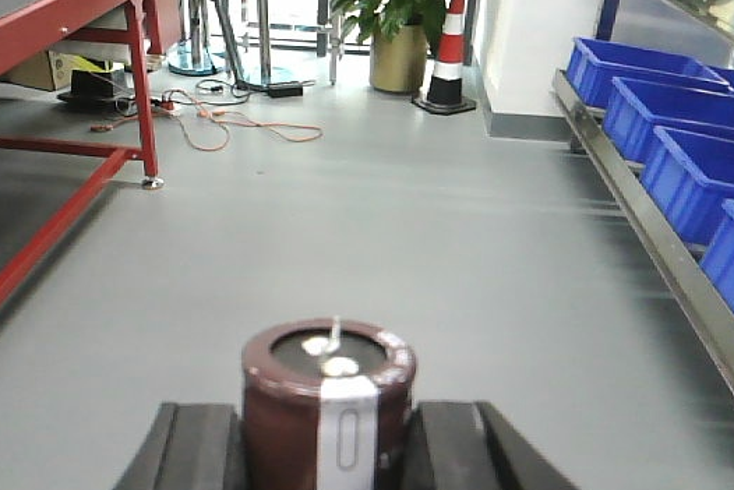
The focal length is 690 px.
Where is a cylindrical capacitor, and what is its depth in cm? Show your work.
Location: (327, 385)
Endpoints: (247, 463), (401, 463)
Span in pixels = 401 - 247 = 154 px
Physical span: about 2.4 cm
Distance from the camera = focal length * physical span / span in pixels = 690 * 2.4 / 154 = 10.8 cm
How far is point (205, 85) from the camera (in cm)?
332.0
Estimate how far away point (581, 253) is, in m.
2.230
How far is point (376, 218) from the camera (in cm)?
236.1
